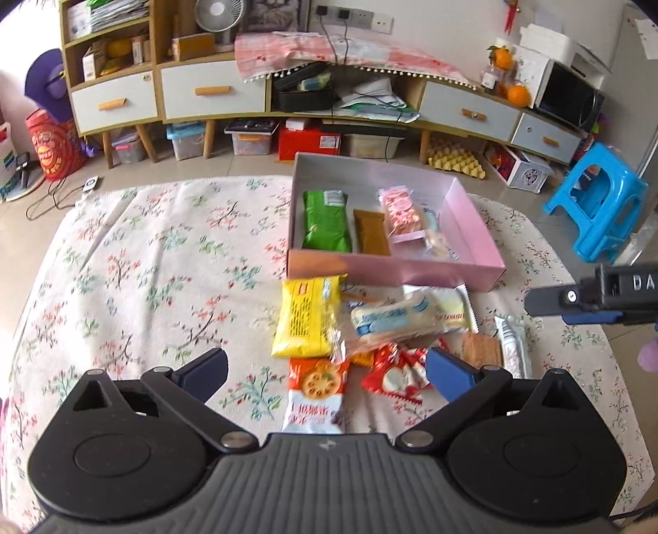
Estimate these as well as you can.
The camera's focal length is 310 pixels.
| camera depth of the green packet at (325, 222) | 0.314 meters |
| the pink box at (395, 269) distance from viewpoint | 0.310 meters |
| Distance (the yellow packet at (306, 316), the point at (201, 50)) | 0.993 meters |
| deeper of the pale blue-and-white packet at (391, 318) and the point at (427, 293) | the point at (427, 293) |
| camera-to-brown bar at (372, 232) distance | 0.364 meters |
| distance between the pink packet at (401, 212) and the floral tablecloth at (144, 267) | 0.315 meters |
| the floral tablecloth at (144, 267) depth estimate | 0.303 meters |
| the point at (120, 231) observed depth | 0.335 meters |
